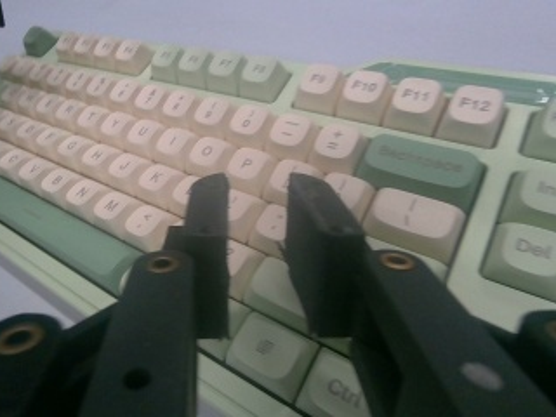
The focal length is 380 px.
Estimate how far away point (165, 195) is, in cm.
14.8
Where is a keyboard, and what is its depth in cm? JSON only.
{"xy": [452, 150], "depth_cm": 12.0}
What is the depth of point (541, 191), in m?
0.106
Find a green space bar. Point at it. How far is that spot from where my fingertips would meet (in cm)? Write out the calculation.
Where the fingertips would meet: at (260, 230), depth ≈ 11.2 cm
Green space bar: at (79, 245), depth ≈ 14.8 cm
Forward = object depth − fingertip depth = 14.8 − 11.2 = 3.6 cm
Right of the fingertips ≈ -6.8 cm
Down from the fingertips ≈ 0.8 cm
Straight-line distance = √(forward² + right² + down²) = √(3.6² + (-6.8)² + 0.8²) = 7.7 cm
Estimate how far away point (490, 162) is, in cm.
12.2
